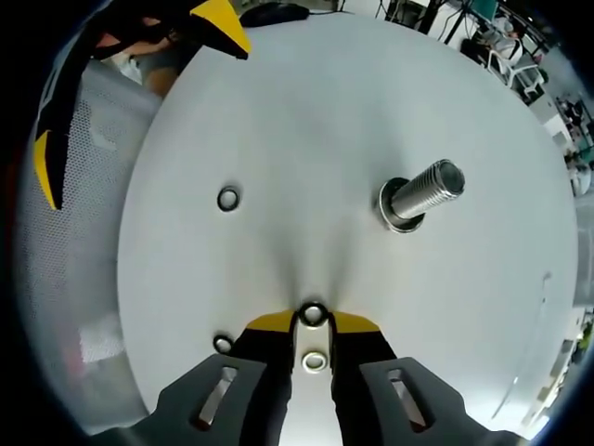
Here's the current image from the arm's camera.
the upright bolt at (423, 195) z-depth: 8.2 cm
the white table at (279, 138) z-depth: 14.2 cm
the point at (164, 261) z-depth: 12.9 cm
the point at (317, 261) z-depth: 12.8 cm
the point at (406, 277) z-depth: 12.5 cm
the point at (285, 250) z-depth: 12.9 cm
